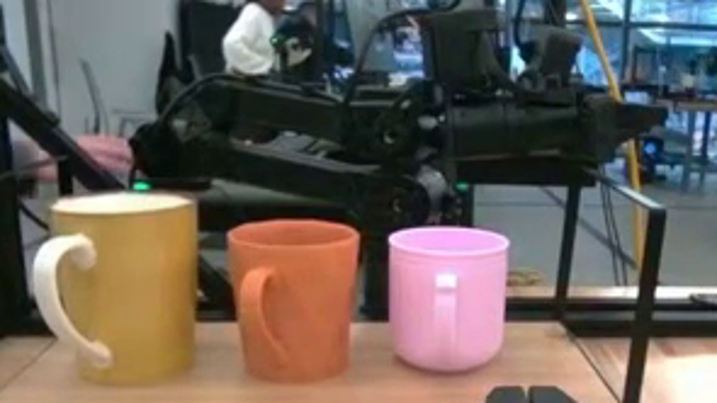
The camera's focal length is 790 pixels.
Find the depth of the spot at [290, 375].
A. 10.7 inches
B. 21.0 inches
B
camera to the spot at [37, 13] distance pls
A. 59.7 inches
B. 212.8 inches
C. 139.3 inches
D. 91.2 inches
B
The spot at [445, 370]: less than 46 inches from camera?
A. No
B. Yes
B
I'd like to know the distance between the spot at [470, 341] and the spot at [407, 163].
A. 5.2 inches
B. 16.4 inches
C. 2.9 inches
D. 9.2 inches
D
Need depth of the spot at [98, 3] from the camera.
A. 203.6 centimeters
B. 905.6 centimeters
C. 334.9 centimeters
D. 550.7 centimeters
D
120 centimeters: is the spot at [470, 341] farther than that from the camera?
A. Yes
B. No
B
